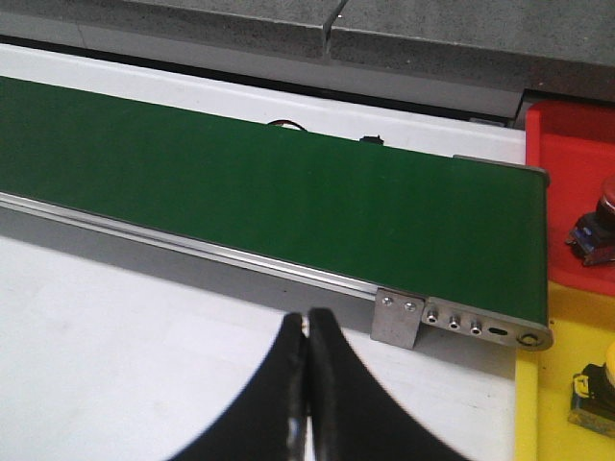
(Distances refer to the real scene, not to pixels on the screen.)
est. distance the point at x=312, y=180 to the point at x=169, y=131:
0.152 m.
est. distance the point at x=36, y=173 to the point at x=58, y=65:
0.320 m.
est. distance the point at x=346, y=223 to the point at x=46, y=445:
0.263 m.
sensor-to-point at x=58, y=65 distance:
0.661 m.
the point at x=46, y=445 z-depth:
0.331 m.
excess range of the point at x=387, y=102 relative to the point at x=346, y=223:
0.217 m.
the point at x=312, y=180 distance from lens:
0.398 m.
